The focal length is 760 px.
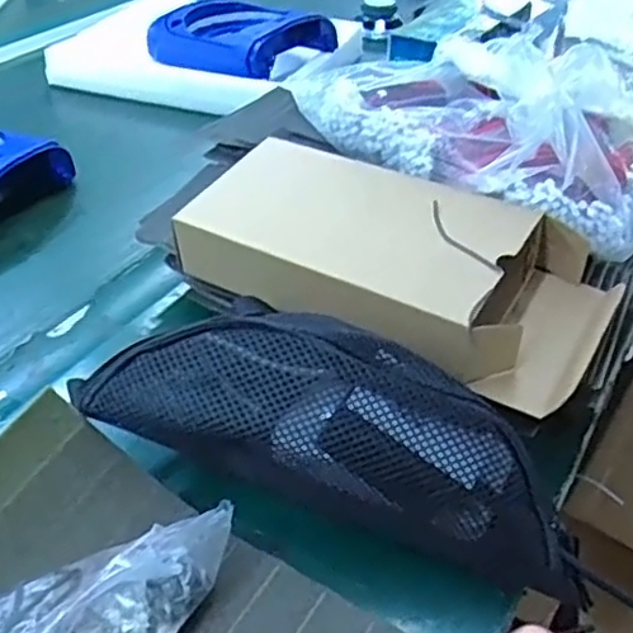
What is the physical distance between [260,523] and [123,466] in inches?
3.42

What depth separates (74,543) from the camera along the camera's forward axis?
16.77 inches

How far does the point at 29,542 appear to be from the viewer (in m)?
0.416

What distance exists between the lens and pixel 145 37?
967mm

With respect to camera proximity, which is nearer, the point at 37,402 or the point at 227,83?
the point at 37,402

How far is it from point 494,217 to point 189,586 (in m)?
0.304

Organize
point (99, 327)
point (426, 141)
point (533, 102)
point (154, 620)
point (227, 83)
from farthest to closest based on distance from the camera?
1. point (227, 83)
2. point (99, 327)
3. point (426, 141)
4. point (533, 102)
5. point (154, 620)

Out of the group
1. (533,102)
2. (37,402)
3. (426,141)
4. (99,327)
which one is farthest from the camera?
(99,327)

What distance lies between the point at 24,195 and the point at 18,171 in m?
0.033

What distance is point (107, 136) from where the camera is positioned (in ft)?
3.035

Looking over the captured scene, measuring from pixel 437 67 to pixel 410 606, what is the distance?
393 millimetres

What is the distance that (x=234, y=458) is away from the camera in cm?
44.1

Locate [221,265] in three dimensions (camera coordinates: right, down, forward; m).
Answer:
(-0.068, -0.036, 0.540)

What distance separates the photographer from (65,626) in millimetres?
336

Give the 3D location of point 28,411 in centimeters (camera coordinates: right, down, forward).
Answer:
(-16.0, 5.3, 41.9)

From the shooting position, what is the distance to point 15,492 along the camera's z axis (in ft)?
1.361

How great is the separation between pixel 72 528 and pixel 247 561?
101 mm

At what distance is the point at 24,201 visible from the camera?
0.755m

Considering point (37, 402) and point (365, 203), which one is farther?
point (365, 203)

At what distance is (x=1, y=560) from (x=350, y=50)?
2.635ft

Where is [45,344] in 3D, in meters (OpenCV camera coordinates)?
(-0.211, 0.022, 0.583)

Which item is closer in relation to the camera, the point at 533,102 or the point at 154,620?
the point at 154,620

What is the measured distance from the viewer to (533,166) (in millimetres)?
514
